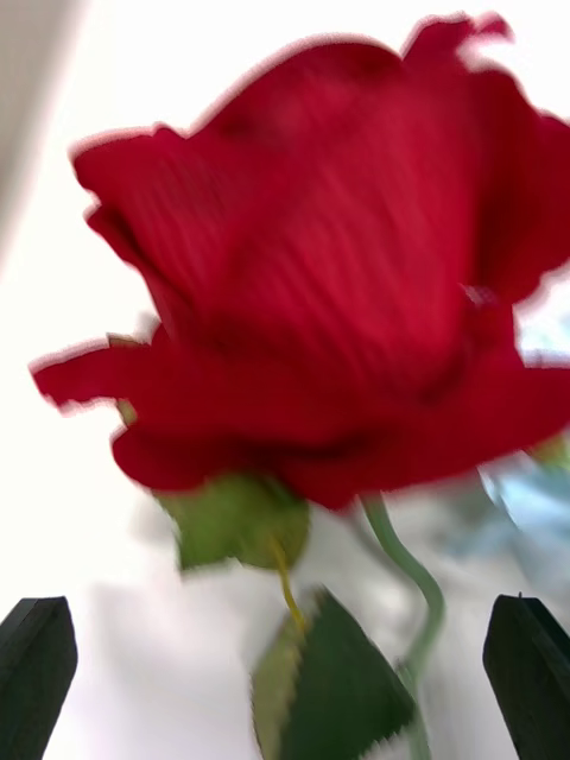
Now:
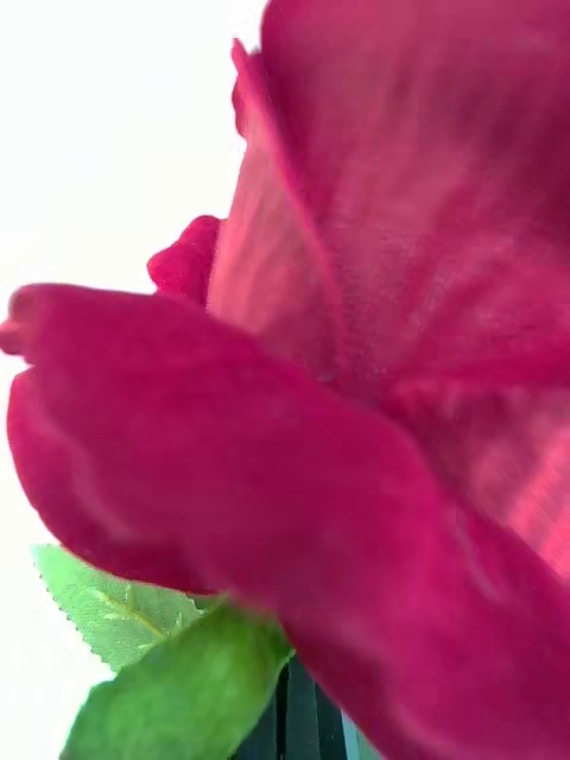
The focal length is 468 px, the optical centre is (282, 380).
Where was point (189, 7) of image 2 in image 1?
out of view
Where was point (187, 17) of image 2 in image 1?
out of view
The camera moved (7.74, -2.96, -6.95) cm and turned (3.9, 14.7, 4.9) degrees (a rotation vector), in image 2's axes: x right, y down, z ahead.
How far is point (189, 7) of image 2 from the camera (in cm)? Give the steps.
In image 1: out of view, so can't triangulate
Depth by eye ≈ 20.0 cm
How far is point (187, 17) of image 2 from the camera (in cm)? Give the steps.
In image 1: out of view, so can't triangulate
Depth by eye ≈ 20.1 cm
